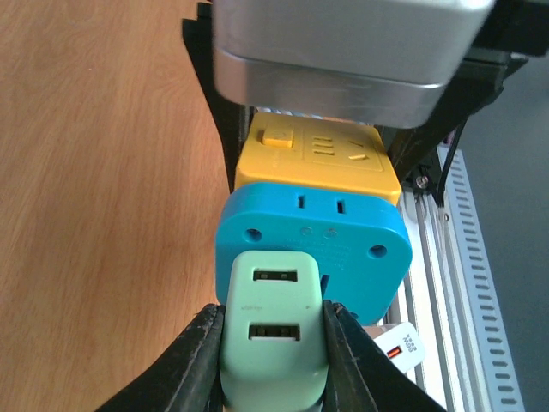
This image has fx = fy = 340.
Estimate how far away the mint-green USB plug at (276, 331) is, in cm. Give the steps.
Physical size ≈ 2.5 cm
Edge pixels: (223, 331), (323, 331)
Size in the image = 323 − 223 = 100 px
Depth = focal length × physical size / size in the image = 340 × 2.5 / 100 = 8.5 cm
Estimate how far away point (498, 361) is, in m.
0.339
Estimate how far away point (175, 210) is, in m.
0.305
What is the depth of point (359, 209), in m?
0.106
